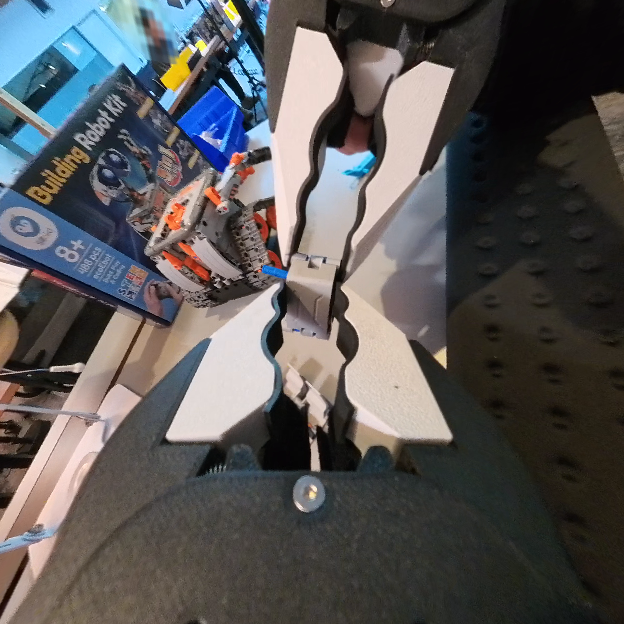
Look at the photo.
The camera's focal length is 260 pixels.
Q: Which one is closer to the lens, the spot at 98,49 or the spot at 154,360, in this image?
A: The spot at 154,360
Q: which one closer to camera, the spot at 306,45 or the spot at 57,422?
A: The spot at 306,45
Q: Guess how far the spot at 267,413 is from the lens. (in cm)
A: 6.9cm
